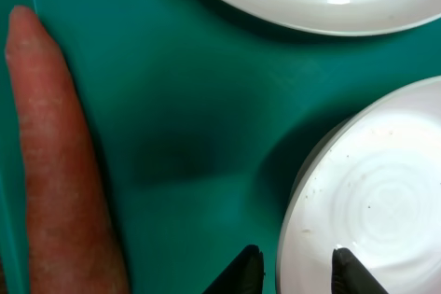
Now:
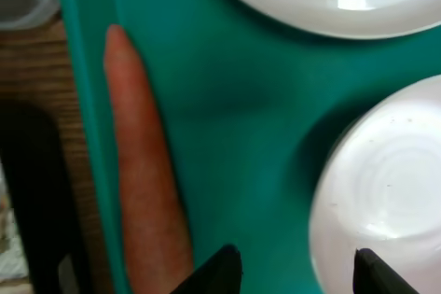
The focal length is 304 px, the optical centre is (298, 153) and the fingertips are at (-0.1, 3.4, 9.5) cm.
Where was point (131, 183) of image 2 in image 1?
[42, 212]
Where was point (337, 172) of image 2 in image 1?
[311, 192]
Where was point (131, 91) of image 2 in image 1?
[47, 93]
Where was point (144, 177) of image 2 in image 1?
[62, 205]
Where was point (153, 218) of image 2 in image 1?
[72, 259]
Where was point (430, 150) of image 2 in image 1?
[413, 166]
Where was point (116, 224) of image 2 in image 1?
[24, 281]
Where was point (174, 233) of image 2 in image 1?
[104, 278]
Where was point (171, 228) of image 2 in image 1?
[98, 270]
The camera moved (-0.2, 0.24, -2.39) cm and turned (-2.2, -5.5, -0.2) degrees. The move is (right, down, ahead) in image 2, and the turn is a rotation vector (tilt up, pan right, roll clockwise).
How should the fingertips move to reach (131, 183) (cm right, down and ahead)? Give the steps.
Same point in image 1: (42, 212)
Lens distortion: small
Corrected for the turn = (42, 212) rotated by (2.2, 5.5, 0.2) degrees = (89, 195)
Disparity in x = 89 − 131 = -42 px
Pixels from centre = 89 − 298 = -209 px
Depth = (focal length × move right − pixels from centre × move ahead) ÷ disparity = (304 × (-0.2) − (-209) × (-2.39)) ÷ (-42) = (-60.8 − 499.51) ÷ (-42) = -560.31 ÷ (-42) = 13.3 cm
Right of the camera = (x − centre x) × depth ÷ focal length = (131 − 298) × 13.3 ÷ 304 = -7.3 cm
Down from the camera = (y − centre y) × depth ÷ focal length = (183 − 153) × 13.3 ÷ 304 = 1.3 cm
From the fingertips = (right, down, depth) − fingertips = (-7.3, 1.3, 13.3) − (-0.1, 3.4, 9.5) = (-7.2, -2.1, 3.8) cm
Would closing now pinch that exact spot? no
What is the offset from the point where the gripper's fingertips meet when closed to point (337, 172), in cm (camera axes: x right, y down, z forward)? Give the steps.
Same point in image 1: (311, 192)
Lens distortion: small
Corrected for the turn = (311, 192) rotated by (2.2, 5.5, 0.2) degrees = (340, 181)
Disparity in y = 181 − 172 = 9 px, too small to triangulate
Depth by eye ≈ 15.8 cm
Right of the camera = (x − centre x) × depth ÷ focal length = (337 − 298) × 15.8 ÷ 304 = 2.0 cm
Down from the camera = (y − centre y) × depth ÷ focal length = (172 − 153) × 15.8 ÷ 304 = 1.0 cm
From the fingertips = (right, down, depth) − fingertips = (2.0, 1.0, 15.8) − (-0.1, 3.4, 9.5) = (2.1, -2.4, 6.3) cm
Would closing now pinch that exact spot? no
